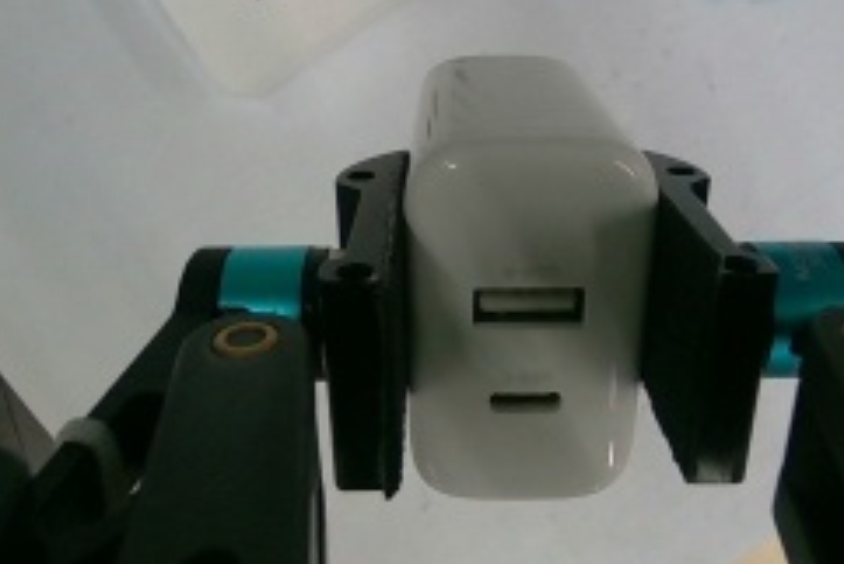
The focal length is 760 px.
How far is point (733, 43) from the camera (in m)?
0.295
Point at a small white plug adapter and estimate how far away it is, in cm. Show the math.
Location: (530, 190)
Opposite edges: (411, 276), (646, 276)
Size in the image = 646 - 411 = 235 px
Physical size ≈ 2.9 cm
Depth = focal length · physical size / size in the image = 760 · 2.9 / 235 = 9.4 cm
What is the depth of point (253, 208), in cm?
28.0
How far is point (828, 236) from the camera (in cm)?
30.9
